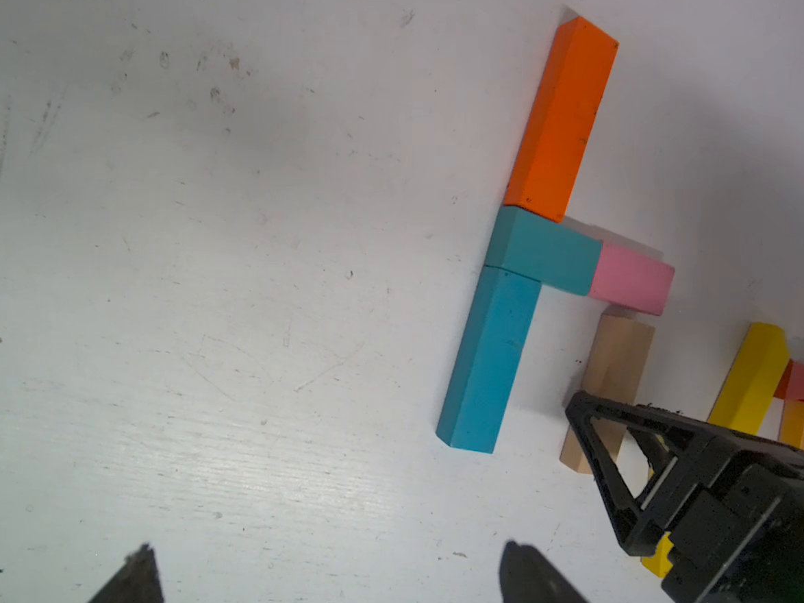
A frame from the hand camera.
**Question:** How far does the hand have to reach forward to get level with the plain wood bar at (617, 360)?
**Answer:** 0.162 meters

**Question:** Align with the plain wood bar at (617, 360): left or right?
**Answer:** right

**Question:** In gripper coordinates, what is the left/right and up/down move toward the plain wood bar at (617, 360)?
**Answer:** right by 0.160 meters, then down by 0.056 meters

